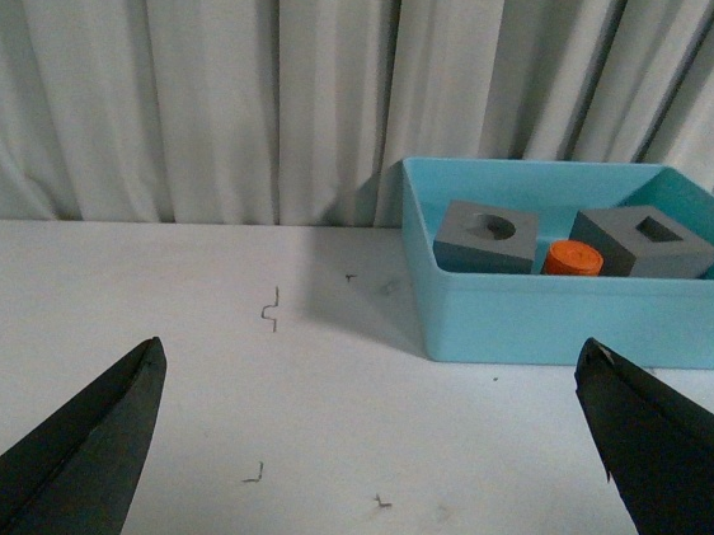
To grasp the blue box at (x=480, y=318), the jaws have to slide right.
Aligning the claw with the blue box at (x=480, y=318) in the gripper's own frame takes 13.0 centimetres to the right and 19.9 centimetres down.
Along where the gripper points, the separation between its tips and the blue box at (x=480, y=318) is 25.4 centimetres.
